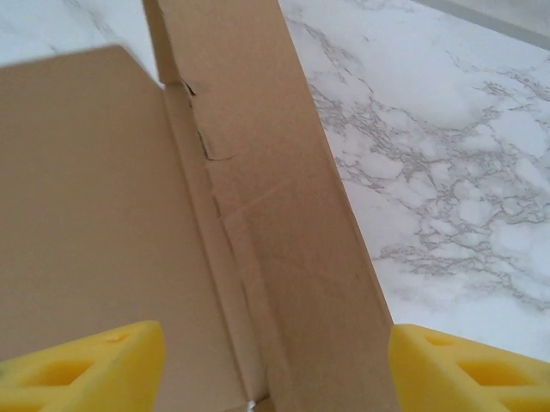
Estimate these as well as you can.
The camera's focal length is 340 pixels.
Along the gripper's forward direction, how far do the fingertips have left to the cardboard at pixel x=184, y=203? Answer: 0.185 m
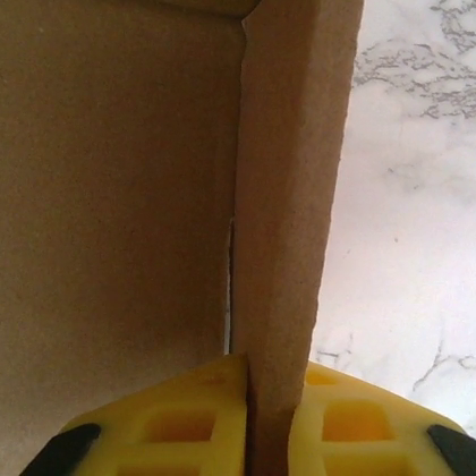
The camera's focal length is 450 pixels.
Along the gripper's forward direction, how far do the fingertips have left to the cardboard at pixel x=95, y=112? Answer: 0.027 m
